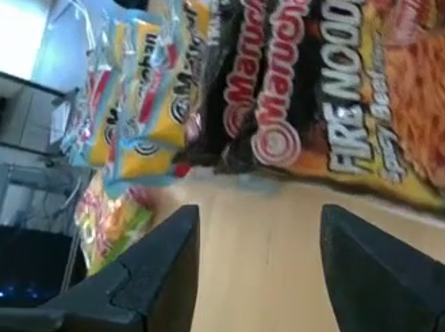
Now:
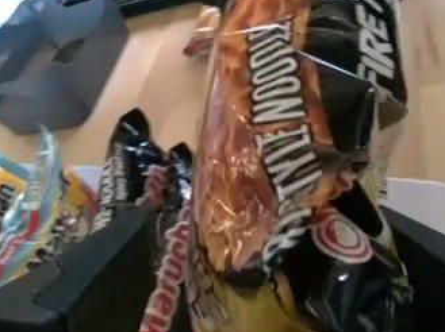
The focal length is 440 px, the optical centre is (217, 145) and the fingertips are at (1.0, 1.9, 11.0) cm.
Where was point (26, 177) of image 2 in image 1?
[160, 22]
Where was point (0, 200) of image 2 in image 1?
[149, 47]
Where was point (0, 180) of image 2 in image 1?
[146, 31]
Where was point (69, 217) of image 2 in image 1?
[200, 43]
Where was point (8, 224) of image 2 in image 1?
[154, 62]
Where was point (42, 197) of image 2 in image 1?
[173, 31]
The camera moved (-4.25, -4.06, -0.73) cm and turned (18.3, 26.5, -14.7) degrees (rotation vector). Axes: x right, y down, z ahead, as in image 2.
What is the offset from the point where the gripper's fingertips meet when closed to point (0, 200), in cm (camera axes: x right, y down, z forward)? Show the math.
Match in image 1: (149, 47)
Lens distortion: small
Without the rotation = (149, 47) rotated by (-18.3, -26.5, 14.7) degrees = (-72, 139)
Parallax in x = -72 - 0 = -72 px
Pixels from centre = -72 - 217 = -289 px
Depth = (focal length × move right - pixels from centre × move ahead) / parallax = (440 × (-4.25) - (-289) × (-0.73)) / (-72) = (-1870 - 210.97) / (-72) = -2080.97 / (-72) = 28.9 cm
Right of the camera ≈ -14.4 cm
Down from the camera ≈ 3.7 cm
Offset = (right, down, depth) - fingertips = (-14.4, 3.7, 28.9) - (1.0, 1.9, 11.0) = (-15.4, 1.8, 17.9) cm
Between the fingers? no
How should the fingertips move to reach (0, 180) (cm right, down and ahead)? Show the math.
Match in image 1: (146, 31)
Lens distortion: small
Without the rotation = (146, 31) rotated by (-18.3, -26.5, 14.7) degrees = (-69, 122)
Parallax in x = -69 - 0 = -69 px
Pixels from centre = -69 - 217 = -286 px
Depth = (focal length × move right - pixels from centre × move ahead) / parallax = (440 × (-4.25) - (-286) × (-0.73)) / (-69) = (-1870 - 208.78) / (-69) = -2078.78 / (-69) = 30.1 cm
Right of the camera ≈ -15.0 cm
Down from the camera ≈ 2.4 cm
Offset = (right, down, depth) - fingertips = (-15.0, 2.4, 30.1) - (1.0, 1.9, 11.0) = (-16.0, 0.5, 19.1) cm
Between the fingers? no
